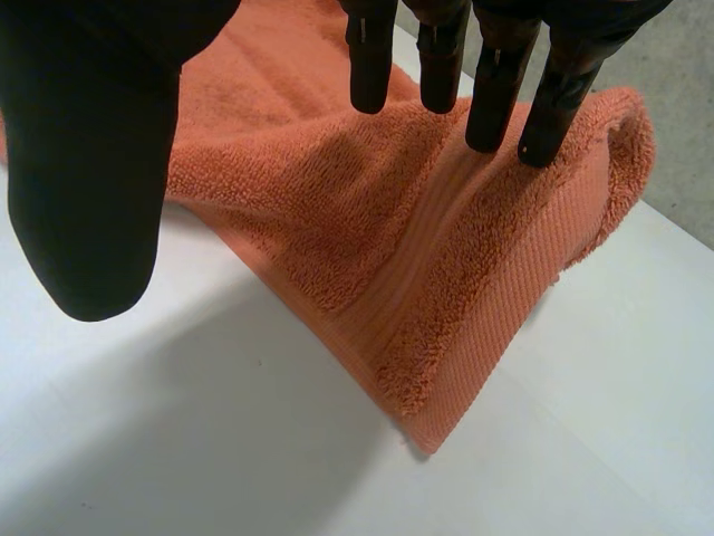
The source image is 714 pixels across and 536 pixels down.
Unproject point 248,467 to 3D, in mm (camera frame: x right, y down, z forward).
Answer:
(-34, 67, 144)

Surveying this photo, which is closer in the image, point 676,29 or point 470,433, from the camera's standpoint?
point 470,433

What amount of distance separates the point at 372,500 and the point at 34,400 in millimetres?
113

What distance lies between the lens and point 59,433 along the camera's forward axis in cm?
13.0

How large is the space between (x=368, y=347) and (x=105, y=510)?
0.100 m

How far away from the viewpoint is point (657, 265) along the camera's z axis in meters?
0.440

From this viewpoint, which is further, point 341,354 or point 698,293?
point 698,293

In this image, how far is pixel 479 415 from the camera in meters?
0.195

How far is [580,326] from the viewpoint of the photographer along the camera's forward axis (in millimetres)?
283

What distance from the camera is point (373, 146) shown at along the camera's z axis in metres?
0.189

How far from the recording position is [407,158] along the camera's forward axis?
0.609ft

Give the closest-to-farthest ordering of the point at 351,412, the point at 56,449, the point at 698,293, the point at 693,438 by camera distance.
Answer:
the point at 56,449 → the point at 351,412 → the point at 693,438 → the point at 698,293

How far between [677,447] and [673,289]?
0.715 feet

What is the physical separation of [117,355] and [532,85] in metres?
0.686

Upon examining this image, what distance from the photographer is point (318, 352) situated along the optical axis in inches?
7.15

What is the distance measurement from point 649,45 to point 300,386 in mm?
659

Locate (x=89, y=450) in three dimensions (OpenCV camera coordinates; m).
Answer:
(-0.079, 0.056, 0.131)

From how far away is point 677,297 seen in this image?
0.398m

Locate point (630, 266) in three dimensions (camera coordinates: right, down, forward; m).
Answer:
(0.257, 0.002, 0.404)

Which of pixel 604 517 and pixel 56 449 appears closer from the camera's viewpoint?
pixel 56 449

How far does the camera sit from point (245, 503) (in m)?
0.137

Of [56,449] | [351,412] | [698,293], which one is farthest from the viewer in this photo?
[698,293]

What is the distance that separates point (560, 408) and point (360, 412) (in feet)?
0.376
